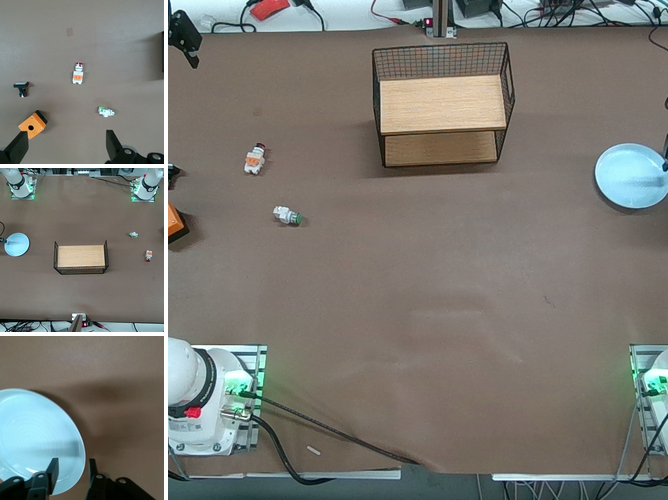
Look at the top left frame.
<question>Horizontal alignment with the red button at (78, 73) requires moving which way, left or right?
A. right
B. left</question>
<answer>A</answer>
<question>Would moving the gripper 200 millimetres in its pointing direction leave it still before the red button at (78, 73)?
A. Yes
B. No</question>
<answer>A</answer>
